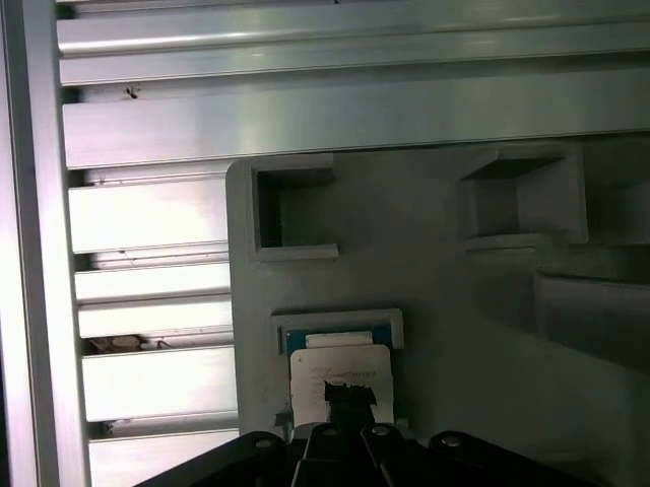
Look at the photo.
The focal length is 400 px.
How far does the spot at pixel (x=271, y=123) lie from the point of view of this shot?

approx. 18.9 centimeters

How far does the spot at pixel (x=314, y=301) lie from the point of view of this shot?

approx. 18.4 centimeters

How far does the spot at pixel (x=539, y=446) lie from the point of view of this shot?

approx. 18.7 centimeters

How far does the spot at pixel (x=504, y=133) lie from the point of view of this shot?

approx. 19.2 centimeters

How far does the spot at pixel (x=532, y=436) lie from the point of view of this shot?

approx. 18.7 centimeters

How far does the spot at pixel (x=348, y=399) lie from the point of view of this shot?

approx. 15.4 centimeters

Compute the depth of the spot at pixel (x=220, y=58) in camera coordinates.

approx. 18.9 centimeters

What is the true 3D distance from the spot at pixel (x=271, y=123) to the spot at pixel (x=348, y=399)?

approx. 12.7 centimeters

